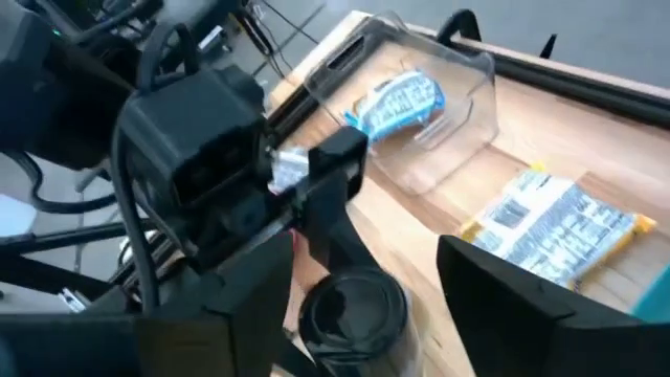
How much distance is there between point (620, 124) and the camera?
357mm

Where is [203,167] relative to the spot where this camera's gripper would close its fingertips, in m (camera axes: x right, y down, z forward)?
(-0.066, -0.028, 0.033)

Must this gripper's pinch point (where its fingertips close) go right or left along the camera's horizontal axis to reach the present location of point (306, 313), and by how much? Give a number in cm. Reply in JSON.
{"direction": "left", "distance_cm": 2.2}

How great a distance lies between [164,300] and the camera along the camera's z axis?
0.139m

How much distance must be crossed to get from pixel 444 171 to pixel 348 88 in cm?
28.4

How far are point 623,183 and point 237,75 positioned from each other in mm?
373

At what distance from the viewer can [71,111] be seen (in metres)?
0.155

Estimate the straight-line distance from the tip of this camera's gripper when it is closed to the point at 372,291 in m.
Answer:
0.036

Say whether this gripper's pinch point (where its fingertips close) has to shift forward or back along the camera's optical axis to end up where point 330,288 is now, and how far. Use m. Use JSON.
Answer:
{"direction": "forward", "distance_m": 0.034}

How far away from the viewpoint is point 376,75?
0.607m

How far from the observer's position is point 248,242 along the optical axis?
17.9 centimetres

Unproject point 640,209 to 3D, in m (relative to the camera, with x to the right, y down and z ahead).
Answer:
(0.281, 0.018, 0.310)

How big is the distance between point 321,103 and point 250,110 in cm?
52.7

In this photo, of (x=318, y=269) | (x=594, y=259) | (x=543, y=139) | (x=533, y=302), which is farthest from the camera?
(x=318, y=269)

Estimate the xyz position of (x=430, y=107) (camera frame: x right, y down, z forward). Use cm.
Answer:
(12.9, -11.3, 46.0)

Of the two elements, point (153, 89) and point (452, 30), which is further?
point (452, 30)

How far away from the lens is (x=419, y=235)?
1.355 feet

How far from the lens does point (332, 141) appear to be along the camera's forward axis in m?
0.199

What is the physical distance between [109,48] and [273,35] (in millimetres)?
3013

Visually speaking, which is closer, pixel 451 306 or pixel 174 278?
pixel 451 306

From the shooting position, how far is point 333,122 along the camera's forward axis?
612mm

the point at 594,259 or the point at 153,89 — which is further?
the point at 594,259

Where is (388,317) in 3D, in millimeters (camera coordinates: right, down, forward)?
(20, 47, 125)

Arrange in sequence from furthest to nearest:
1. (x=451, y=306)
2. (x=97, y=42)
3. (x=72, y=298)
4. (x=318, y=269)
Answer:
(x=72, y=298)
(x=318, y=269)
(x=97, y=42)
(x=451, y=306)

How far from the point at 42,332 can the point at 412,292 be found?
1.243 ft

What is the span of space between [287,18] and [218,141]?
3.258 meters

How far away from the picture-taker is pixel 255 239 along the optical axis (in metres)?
0.181
